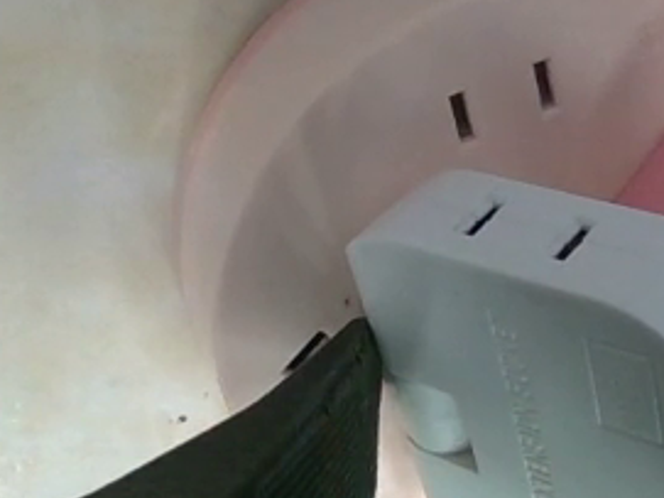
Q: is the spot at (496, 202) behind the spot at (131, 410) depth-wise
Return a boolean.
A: False
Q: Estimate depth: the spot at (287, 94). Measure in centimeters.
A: Looks like 14.1 cm.
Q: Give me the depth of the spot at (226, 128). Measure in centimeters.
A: Its depth is about 15.1 cm.
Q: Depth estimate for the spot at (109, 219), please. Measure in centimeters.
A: Estimated at 16.9 cm.
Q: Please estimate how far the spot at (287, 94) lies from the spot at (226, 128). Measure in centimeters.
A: Roughly 1.4 cm.
